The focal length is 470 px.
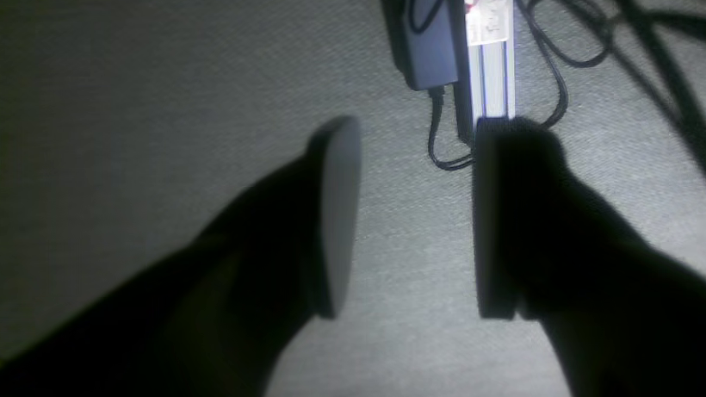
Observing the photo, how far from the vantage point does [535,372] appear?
1.045m

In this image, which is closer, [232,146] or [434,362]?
[232,146]

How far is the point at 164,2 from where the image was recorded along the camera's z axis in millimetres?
616

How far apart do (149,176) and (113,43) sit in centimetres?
20.7

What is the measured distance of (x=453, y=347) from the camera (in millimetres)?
996

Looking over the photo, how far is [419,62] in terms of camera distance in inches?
23.49

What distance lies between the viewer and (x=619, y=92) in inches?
25.24

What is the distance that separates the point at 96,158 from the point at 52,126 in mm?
70

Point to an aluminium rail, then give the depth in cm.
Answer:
[490,54], 58.4 cm

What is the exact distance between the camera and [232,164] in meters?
0.753

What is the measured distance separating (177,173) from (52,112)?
17.7 cm

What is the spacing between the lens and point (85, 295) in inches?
36.82

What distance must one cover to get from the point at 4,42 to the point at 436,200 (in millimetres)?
627

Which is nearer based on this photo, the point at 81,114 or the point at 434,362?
the point at 81,114

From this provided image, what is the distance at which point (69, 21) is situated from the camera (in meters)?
0.641

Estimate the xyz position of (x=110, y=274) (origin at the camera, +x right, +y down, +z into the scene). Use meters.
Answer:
(-0.414, 0.129, 0.902)

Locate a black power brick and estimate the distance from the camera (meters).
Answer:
(422, 20), 0.565 meters

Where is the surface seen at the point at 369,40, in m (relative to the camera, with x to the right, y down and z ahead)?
(0.024, -0.214, 0.626)

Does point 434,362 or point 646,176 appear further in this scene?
point 434,362
